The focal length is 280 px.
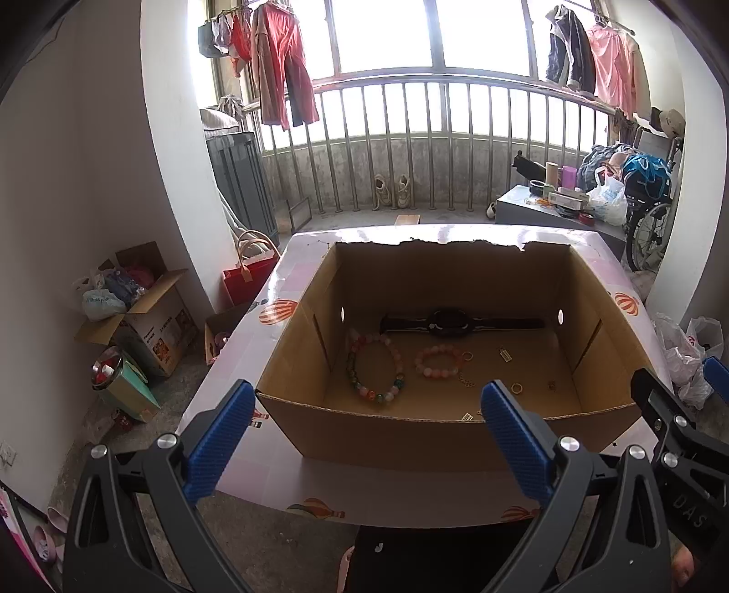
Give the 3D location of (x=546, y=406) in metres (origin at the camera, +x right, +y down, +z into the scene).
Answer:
(0.199, 0.109, 0.240)

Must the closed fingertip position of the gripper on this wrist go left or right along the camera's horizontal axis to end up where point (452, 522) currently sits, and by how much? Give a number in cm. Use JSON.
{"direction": "right", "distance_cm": 7.5}

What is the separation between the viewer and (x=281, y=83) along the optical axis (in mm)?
1123

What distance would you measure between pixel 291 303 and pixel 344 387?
19.4cm

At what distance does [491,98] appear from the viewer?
134.8 centimetres

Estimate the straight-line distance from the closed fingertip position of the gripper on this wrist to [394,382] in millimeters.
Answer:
174

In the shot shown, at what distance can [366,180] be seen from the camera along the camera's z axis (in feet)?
6.470

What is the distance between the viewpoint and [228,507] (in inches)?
22.48

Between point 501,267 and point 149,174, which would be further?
point 149,174

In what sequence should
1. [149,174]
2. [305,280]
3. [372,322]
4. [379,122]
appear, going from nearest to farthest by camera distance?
[372,322]
[305,280]
[149,174]
[379,122]

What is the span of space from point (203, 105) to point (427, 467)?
2528mm

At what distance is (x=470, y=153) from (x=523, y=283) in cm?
179.9

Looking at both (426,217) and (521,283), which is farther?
(426,217)

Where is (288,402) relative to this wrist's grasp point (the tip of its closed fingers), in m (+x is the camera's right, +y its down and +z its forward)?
(-0.046, 0.025, 0.031)

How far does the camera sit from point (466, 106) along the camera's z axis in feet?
4.739

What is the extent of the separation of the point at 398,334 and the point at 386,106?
1.862 m

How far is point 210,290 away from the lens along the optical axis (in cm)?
103.9

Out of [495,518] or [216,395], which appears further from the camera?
[216,395]

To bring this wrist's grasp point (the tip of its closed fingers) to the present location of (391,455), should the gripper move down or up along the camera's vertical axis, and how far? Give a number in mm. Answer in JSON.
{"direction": "down", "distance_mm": 80}

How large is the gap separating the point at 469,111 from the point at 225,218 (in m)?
1.666

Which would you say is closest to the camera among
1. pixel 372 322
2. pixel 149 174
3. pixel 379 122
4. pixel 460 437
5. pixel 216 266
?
pixel 460 437

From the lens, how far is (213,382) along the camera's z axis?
32.1cm

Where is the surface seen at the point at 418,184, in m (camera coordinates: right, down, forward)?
(0.413, -0.902, 1.916)

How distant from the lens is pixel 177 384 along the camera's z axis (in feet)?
3.104

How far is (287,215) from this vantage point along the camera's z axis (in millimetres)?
1907

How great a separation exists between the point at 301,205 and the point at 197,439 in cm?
214.5

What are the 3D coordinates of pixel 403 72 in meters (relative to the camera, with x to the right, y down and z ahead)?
(0.293, -1.672, 1.462)
